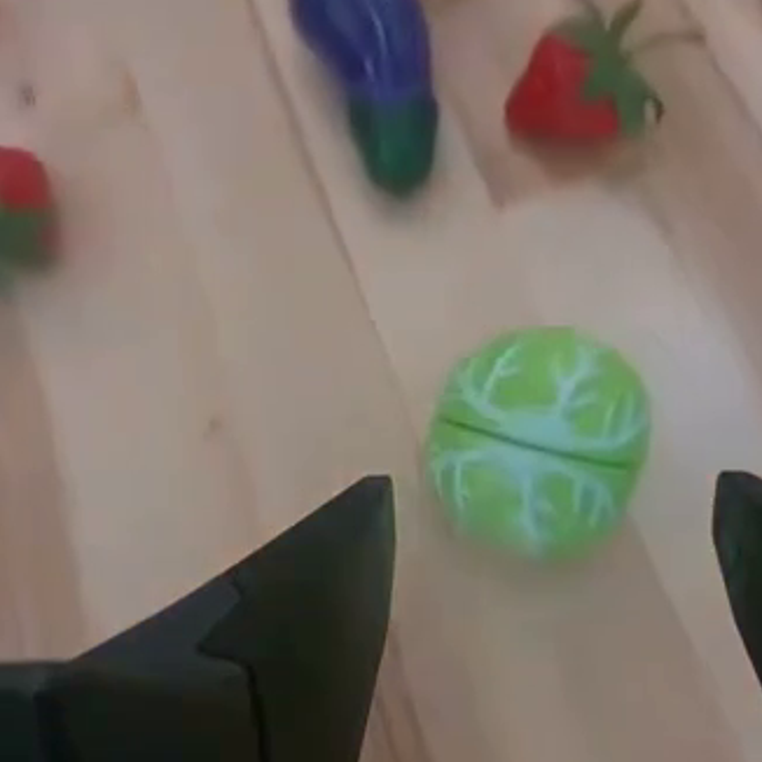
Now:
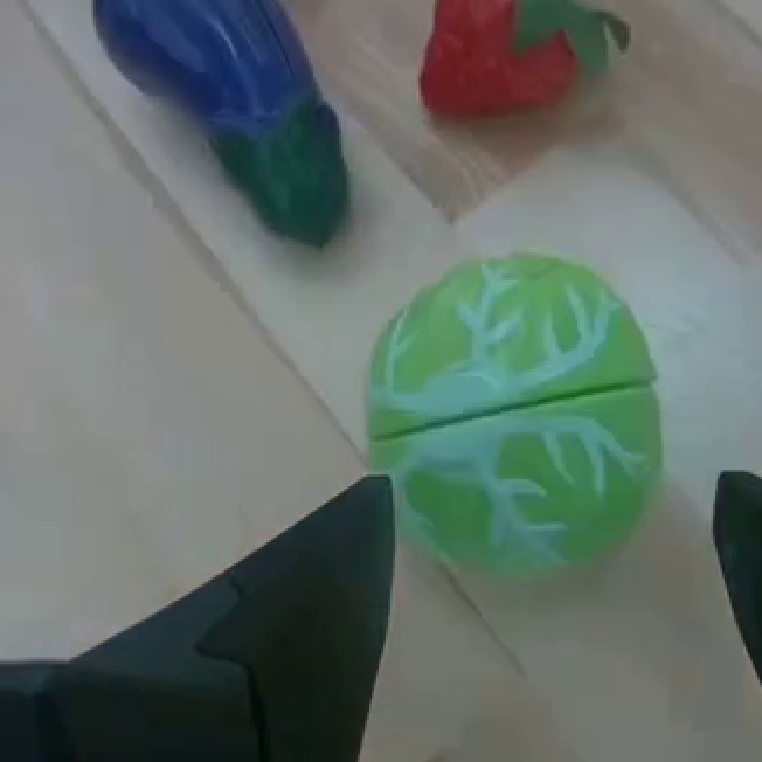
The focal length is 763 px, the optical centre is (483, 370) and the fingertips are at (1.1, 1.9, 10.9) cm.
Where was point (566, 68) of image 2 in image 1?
[611, 122]
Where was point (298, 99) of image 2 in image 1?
[416, 87]
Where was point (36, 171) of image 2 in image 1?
[209, 80]
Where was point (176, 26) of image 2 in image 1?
[346, 8]
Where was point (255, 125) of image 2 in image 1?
[381, 96]
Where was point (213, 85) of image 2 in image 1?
[360, 57]
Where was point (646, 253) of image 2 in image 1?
[633, 283]
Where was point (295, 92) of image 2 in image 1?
[416, 81]
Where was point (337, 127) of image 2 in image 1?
[438, 117]
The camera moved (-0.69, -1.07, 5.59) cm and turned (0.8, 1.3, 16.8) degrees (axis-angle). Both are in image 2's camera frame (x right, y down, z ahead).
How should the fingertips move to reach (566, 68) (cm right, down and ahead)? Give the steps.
In image 1: (611, 122)
Lens distortion: small
With the camera's turn undone = (611, 122) rotated by (-0.8, -1.3, -16.8) degrees = (518, 111)
Parallax in x = 518 - 566 = -48 px
Pixels from centre = 518 - 483 = 35 px
Depth = (focal length * move right - pixels from centre * move ahead) / parallax = (763 * (-0.69) - 35 * 5.59) / (-48) = (-526.47 - 195.65) / (-48) = -722.12 / (-48) = 15.0 cm
Right of the camera = (x - centre x) * depth / focal length = (566 - 483) * 15.0 / 763 = 1.6 cm
Down from the camera = (y - centre y) * depth / focal length = (68 - 370) * 15.0 / 763 = -5.9 cm
From the fingertips = (right, down, depth) - fingertips = (1.6, -5.9, 15.0) - (1.1, 1.9, 10.9) = (0.5, -7.8, 4.1) cm
Is that point where the fingertips would close? no
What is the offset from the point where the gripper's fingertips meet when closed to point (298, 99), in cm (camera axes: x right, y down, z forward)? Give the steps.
In image 1: (416, 87)
Lens distortion: small
With the camera's turn undone = (416, 87) rotated by (-0.8, -1.3, -16.8) degrees = (322, 132)
Parallax in y = 132 - 99 = 33 px
Pixels from centre = 132 - 370 = -238 px
Depth = (focal length * move down - pixels from centre * move ahead) / parallax = (763 * (-1.07) - (-238) * 5.59) / 33 = (-816.41 - (-1330.42)) / 33 = 514.01 / 33 = 15.6 cm
Right of the camera = (x - centre x) * depth / focal length = (298 - 483) * 15.6 / 763 = -3.8 cm
Down from the camera = (y - centre y) * depth / focal length = (99 - 370) * 15.6 / 763 = -5.5 cm
From the fingertips = (right, down, depth) - fingertips = (-3.8, -5.5, 15.6) - (1.1, 1.9, 10.9) = (-4.9, -7.4, 4.7) cm
Is that point where the fingertips would close? no
